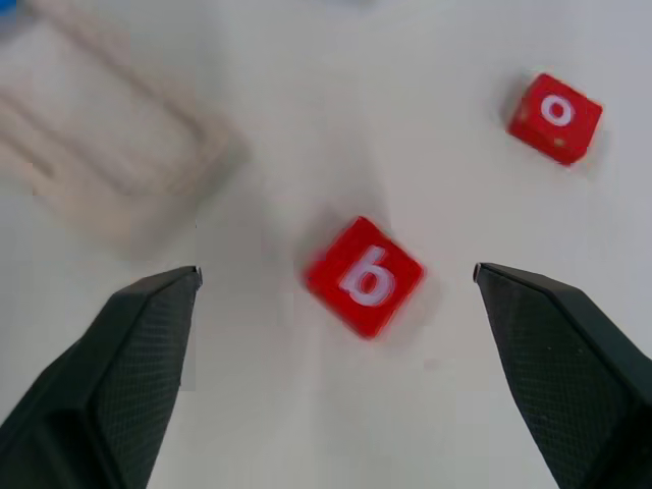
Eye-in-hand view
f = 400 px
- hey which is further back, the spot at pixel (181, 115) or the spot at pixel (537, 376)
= spot at pixel (181, 115)
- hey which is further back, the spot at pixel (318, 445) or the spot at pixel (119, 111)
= spot at pixel (119, 111)
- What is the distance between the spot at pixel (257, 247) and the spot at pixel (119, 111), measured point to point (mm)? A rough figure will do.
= 76
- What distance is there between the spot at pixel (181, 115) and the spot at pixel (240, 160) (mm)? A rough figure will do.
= 30
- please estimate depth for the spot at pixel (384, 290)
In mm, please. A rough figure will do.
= 141
